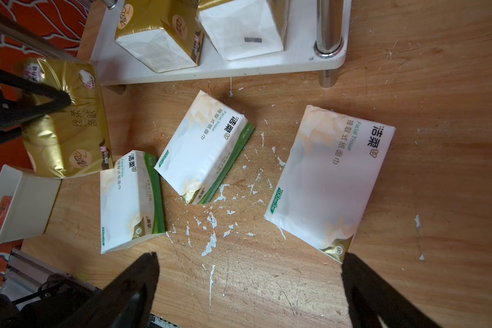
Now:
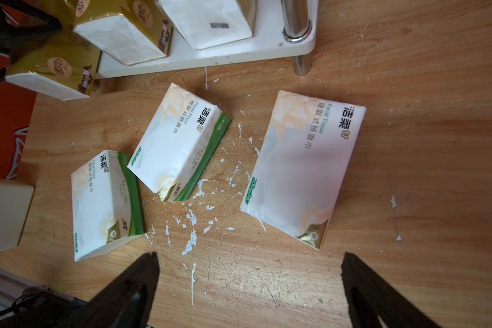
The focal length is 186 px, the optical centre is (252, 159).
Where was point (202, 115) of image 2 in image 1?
[230, 123]
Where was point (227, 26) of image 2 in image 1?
[260, 40]
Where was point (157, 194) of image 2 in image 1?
[183, 196]
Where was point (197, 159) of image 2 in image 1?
[222, 165]
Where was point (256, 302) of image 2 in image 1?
[273, 308]
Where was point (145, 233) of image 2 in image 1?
[166, 231]
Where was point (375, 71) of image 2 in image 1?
[403, 89]
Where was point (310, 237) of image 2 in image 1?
[335, 251]
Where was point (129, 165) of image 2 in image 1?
[156, 167]
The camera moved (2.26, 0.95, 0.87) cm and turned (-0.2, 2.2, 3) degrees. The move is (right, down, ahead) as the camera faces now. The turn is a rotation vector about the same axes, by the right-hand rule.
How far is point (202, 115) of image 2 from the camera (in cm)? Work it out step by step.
Same point in image 1: (230, 123)
Lens distortion: small
Corrected for the turn = (230, 123) rotated by (0.2, -2.2, -3) degrees = (221, 124)
Shift in x = 221 - 202 = 19 px
Pixels from centre = 221 - 252 = -31 px
Depth = (focal length * move right - pixels from centre * move ahead) / shift = (186 * 2.26 - (-31) * 0.87) / 19 = (420.36 - (-26.97)) / 19 = 447.33 / 19 = 23.5 cm
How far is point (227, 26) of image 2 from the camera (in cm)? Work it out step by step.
Same point in image 1: (260, 40)
Lens distortion: small, but non-square pixels can throw off triangulation
Depth ~ 20.6 cm
